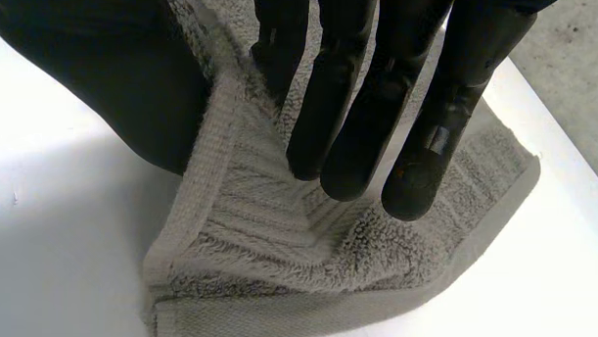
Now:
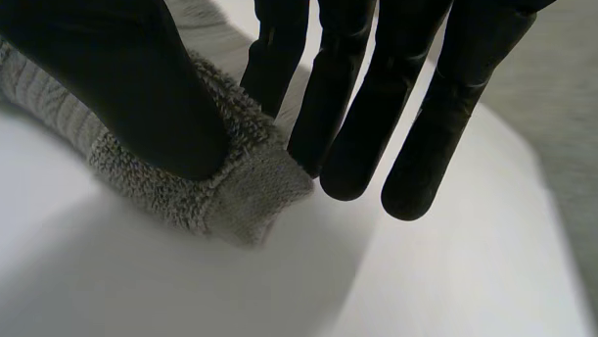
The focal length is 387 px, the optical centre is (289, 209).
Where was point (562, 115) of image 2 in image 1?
out of view
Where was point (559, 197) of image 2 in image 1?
out of view
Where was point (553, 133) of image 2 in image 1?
out of view
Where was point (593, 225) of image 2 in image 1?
out of view
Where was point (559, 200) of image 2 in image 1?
out of view
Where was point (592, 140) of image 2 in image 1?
out of view
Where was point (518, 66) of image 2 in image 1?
out of view
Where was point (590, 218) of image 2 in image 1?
out of view
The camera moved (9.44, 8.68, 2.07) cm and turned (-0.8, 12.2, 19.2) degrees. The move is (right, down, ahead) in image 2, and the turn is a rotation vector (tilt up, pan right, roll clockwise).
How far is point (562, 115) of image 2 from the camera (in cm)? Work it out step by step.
Same point in image 1: out of view, so can't triangulate
Estimated depth ≈ 55.4 cm
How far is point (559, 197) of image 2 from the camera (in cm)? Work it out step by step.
Same point in image 1: out of view, so can't triangulate
Estimated depth ≈ 60.7 cm
